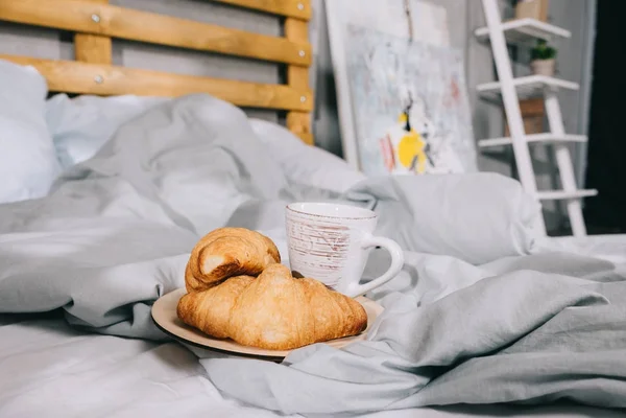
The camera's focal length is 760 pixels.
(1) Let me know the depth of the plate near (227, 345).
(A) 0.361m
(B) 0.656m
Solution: B
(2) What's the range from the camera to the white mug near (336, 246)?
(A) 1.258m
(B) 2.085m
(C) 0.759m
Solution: C
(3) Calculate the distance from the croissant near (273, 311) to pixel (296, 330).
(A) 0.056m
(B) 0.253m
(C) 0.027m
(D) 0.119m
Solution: C
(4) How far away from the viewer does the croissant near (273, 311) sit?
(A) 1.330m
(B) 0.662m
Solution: B
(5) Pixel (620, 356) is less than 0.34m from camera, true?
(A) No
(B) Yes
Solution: A
